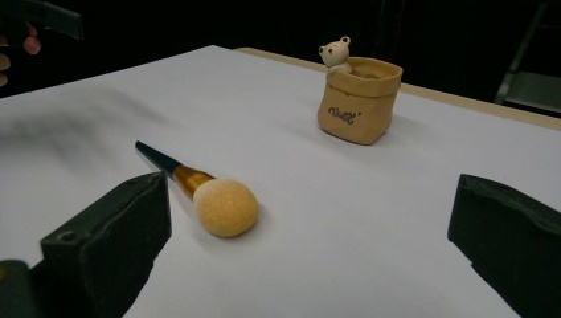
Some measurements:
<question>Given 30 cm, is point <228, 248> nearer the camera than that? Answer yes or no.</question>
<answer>yes</answer>
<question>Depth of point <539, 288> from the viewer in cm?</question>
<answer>Around 6 cm.</answer>
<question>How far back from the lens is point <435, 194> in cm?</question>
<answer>That's 25 cm.</answer>
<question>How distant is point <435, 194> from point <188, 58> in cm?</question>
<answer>I'd say 55 cm.</answer>
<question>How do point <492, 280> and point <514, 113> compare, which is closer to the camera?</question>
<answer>That would be point <492, 280>.</answer>
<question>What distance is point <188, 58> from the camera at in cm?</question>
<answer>The depth is 61 cm.</answer>
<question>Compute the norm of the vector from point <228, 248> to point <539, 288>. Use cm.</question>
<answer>Roughly 18 cm.</answer>
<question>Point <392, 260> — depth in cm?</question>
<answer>20 cm from the camera.</answer>
